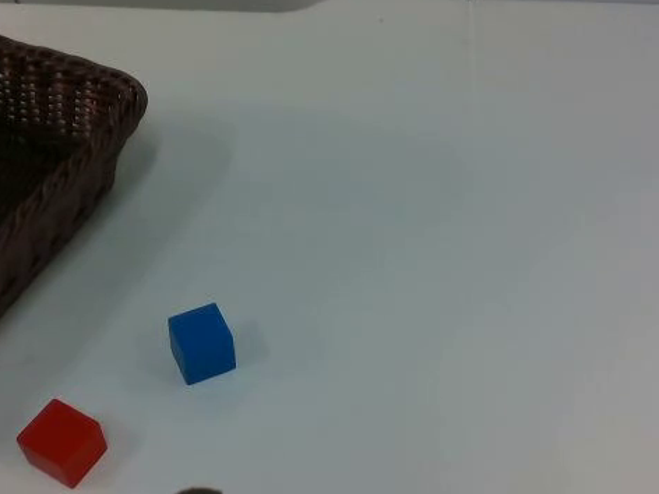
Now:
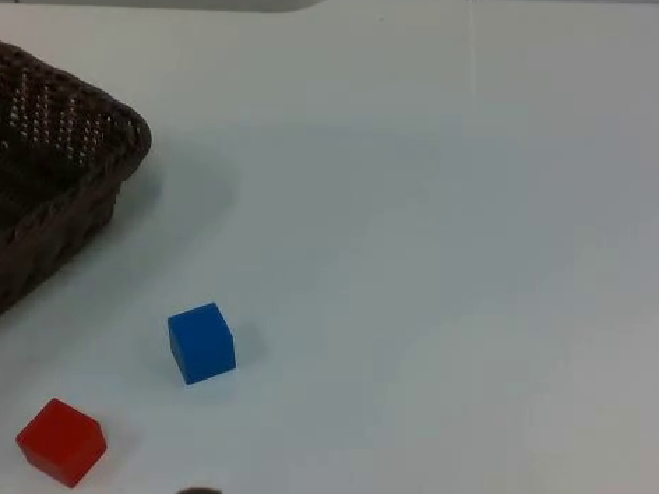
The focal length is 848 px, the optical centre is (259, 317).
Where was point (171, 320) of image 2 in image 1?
[171, 320]
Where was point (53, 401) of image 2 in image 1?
[54, 401]
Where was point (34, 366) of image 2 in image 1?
[34, 366]
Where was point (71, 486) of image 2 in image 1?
[72, 486]
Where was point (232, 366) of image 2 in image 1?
[232, 366]
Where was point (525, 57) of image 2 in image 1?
[524, 58]
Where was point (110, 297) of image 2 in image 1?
[111, 298]
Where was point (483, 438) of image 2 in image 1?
[484, 439]
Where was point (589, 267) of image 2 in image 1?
[589, 267]
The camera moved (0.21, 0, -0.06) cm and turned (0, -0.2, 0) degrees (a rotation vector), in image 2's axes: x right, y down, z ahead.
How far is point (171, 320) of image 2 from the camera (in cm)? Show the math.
In image 1: (171, 320)
Lens distortion: small
With the camera's turn undone = (171, 320) rotated by (0, 0.2, 0) degrees = (174, 320)
Disparity in x = 174 - 171 = 3 px, too small to triangulate
Depth ~ 46.5 cm
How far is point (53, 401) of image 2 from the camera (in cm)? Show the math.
In image 1: (54, 401)
Lens distortion: small
With the camera's turn undone = (54, 401) rotated by (0, 0.2, 0) degrees = (57, 401)
Disparity in x = 57 - 53 = 4 px, too small to triangulate
Depth ~ 43.7 cm
